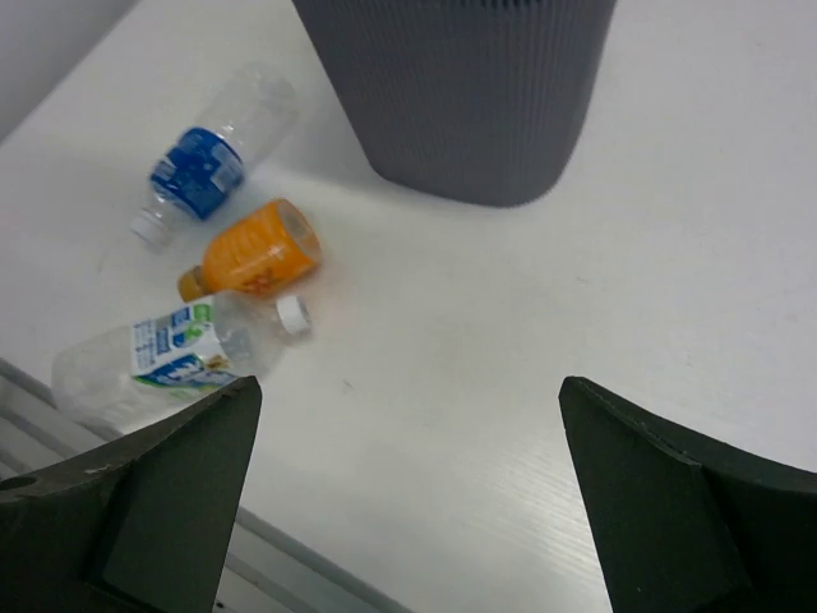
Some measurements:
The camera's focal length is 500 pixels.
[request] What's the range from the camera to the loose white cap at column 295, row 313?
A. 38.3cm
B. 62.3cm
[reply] A.
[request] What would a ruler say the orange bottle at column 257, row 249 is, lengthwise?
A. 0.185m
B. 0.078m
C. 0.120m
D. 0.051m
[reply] C.
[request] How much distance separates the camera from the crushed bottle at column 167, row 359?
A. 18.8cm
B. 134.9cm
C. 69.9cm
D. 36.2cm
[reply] D.
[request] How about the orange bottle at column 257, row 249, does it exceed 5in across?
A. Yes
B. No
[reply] B.
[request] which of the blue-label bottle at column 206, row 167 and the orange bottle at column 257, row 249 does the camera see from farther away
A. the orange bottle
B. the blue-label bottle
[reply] B.
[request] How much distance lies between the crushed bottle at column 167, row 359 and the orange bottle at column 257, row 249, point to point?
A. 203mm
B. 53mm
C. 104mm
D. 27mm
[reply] C.
